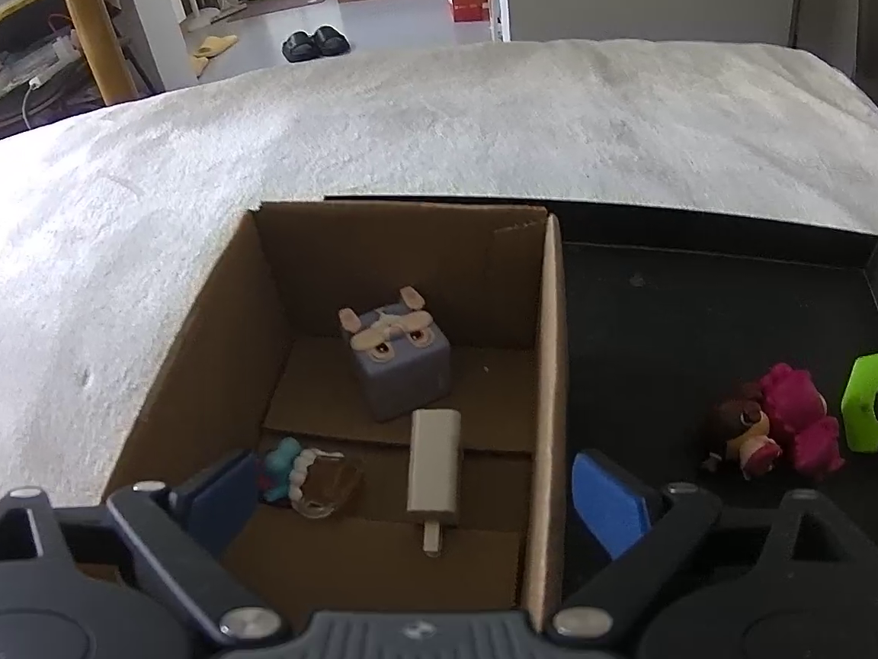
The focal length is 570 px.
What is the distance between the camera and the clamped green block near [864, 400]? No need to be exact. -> 9 inches
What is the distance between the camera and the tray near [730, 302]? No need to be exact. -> 13 inches
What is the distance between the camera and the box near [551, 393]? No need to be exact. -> 7 inches
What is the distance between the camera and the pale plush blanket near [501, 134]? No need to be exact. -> 20 inches
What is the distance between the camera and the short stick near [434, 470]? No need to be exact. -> 9 inches
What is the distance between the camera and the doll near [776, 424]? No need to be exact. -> 9 inches
